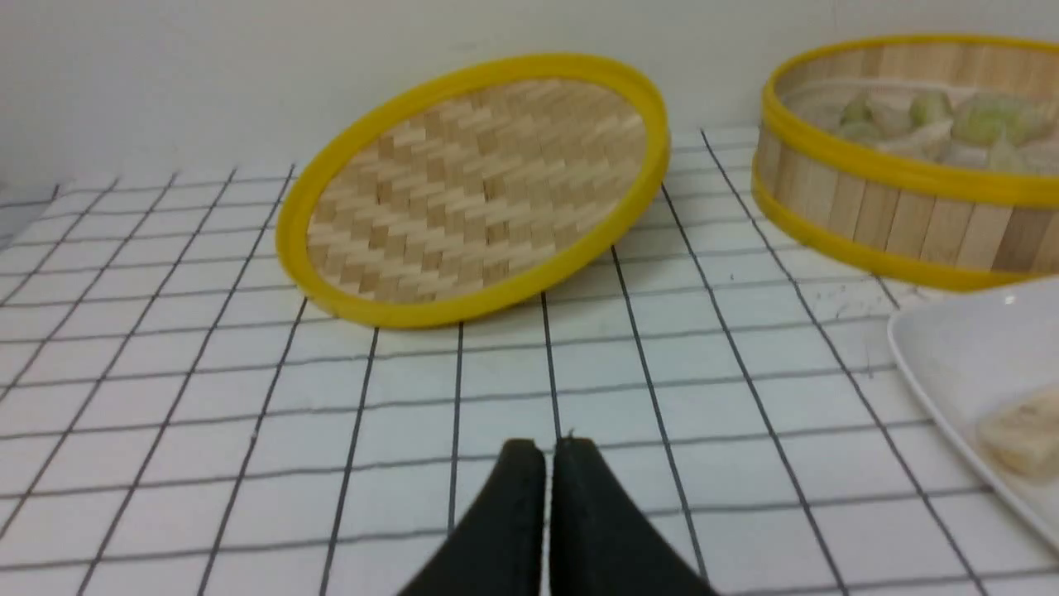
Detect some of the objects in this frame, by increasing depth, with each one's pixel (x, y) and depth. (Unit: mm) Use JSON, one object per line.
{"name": "white plate", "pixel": [965, 358], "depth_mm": 356}
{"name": "round bamboo steamer basket", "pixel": [921, 223], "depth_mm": 403}
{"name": "green vegetable", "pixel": [1003, 156], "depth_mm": 426}
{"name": "beige food piece", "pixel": [930, 142], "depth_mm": 466}
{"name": "green vegetable", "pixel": [862, 132], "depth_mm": 493}
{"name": "green vegetable", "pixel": [981, 120], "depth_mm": 493}
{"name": "beige food piece", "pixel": [893, 122], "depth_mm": 498}
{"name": "round bamboo steamer basket", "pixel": [477, 190], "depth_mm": 507}
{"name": "green vegetable", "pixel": [928, 107], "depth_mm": 511}
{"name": "green vegetable", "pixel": [857, 110], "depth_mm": 519}

